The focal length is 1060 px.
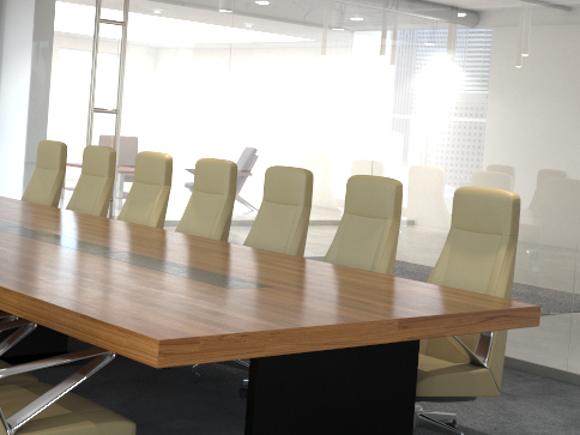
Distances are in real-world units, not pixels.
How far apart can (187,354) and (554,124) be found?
4.84m

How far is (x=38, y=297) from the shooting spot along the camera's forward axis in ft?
14.2

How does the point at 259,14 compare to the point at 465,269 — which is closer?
the point at 465,269

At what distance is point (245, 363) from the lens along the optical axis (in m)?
6.98

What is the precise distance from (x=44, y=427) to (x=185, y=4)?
7.63 metres

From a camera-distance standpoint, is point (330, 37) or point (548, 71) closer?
point (548, 71)

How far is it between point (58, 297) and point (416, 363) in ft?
5.54

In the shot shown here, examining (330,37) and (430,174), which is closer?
(430,174)

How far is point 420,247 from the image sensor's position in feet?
28.9

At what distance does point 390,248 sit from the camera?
666cm

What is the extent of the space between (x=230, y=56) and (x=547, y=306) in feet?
13.8

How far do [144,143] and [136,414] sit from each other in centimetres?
595

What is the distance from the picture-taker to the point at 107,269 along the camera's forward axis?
17.4 feet

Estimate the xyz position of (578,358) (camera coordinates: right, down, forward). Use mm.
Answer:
(2035, 995, 7779)

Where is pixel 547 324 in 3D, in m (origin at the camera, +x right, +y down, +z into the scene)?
(1.86, 0.77, 7.96)

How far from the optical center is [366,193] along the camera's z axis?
6.83 metres

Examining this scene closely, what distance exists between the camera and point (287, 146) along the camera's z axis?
392 inches

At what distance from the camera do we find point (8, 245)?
5.92 m

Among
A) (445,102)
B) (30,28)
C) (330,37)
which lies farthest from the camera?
(30,28)

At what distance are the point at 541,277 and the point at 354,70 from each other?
253 centimetres

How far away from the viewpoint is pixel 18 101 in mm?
13704

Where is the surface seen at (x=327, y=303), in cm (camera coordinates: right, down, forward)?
(17, 38, 479)

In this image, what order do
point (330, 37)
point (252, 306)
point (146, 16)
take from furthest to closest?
point (146, 16) → point (330, 37) → point (252, 306)
